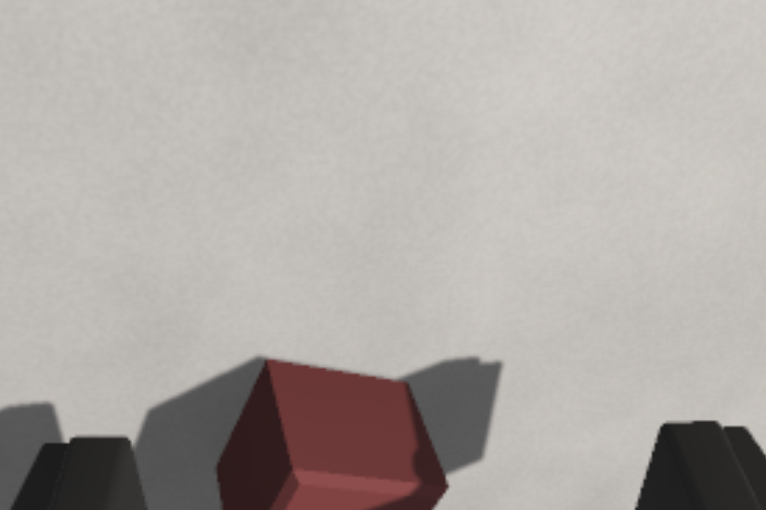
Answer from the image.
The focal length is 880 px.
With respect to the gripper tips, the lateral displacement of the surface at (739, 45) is four centimetres to the right.
